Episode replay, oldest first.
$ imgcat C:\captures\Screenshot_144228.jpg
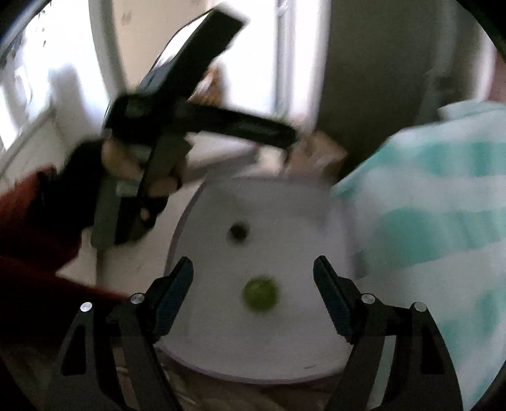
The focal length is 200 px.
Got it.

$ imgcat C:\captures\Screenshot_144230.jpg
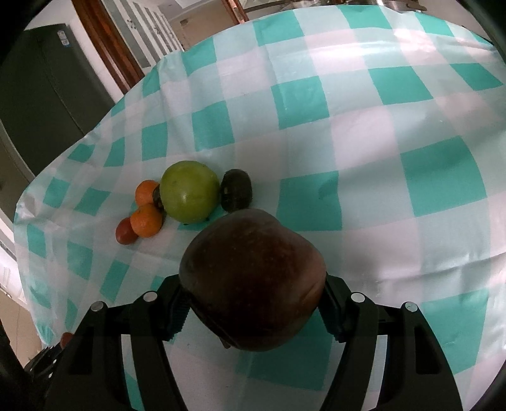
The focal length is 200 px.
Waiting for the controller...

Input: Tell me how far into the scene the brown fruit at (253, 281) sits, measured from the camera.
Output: 0.071m.
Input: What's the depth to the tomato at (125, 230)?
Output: 0.210m.
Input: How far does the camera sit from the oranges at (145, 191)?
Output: 0.221m.
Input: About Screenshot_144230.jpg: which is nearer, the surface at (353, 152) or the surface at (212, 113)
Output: The surface at (353, 152).
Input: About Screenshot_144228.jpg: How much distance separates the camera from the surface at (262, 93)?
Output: 1.189m.
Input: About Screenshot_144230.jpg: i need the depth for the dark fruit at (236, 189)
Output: 0.173m.
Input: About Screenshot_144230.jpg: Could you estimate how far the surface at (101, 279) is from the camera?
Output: 0.196m.
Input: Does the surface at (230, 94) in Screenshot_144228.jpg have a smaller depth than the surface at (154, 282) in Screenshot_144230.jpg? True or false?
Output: False.
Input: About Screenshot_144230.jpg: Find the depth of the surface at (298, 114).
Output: 0.186m.
